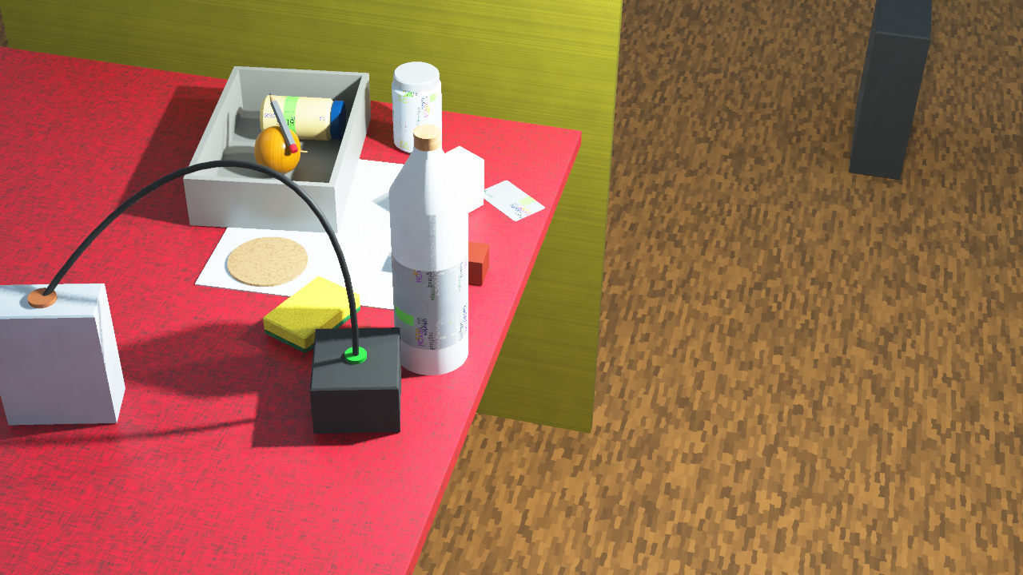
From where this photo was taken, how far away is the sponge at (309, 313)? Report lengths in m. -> Approx. 1.74 meters.
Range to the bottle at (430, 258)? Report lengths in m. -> Approx. 1.59 meters.
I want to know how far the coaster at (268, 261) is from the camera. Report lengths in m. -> Approx. 1.86 meters.
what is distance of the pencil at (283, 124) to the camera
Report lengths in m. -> Approx. 1.98 meters.
